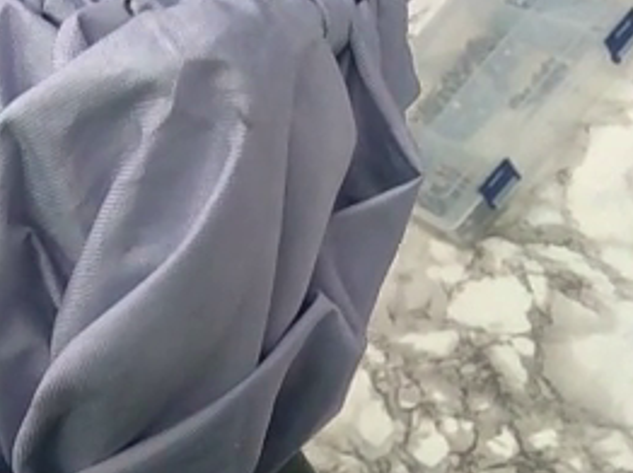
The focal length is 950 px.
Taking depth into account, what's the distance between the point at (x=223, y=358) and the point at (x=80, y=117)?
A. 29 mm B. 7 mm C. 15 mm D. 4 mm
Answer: A
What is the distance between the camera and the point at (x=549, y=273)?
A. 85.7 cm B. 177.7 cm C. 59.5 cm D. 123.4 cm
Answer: C
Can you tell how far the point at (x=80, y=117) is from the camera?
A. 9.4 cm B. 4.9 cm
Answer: A
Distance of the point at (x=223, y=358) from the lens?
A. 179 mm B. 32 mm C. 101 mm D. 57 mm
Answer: C
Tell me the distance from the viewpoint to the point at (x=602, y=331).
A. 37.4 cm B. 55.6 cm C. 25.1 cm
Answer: B
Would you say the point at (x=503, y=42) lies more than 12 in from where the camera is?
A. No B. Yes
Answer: B
